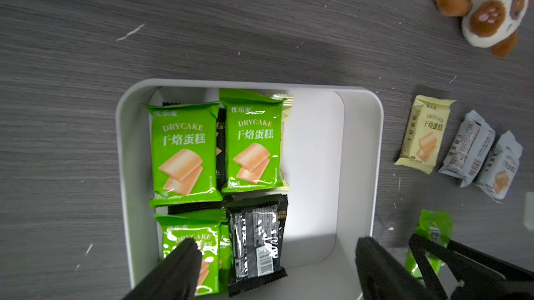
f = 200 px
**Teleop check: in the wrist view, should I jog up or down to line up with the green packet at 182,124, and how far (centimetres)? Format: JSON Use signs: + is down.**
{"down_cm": -2.9}

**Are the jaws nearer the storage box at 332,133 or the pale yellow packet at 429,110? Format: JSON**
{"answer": "storage box"}

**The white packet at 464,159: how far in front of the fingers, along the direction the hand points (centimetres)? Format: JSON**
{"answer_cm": 15.4}

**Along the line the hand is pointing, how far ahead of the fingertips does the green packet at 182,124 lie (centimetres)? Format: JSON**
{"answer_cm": 7.4}

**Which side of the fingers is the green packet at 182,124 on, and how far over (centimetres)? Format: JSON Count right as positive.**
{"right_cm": -6.4}

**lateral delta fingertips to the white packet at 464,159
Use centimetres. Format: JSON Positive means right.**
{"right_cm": 24.4}

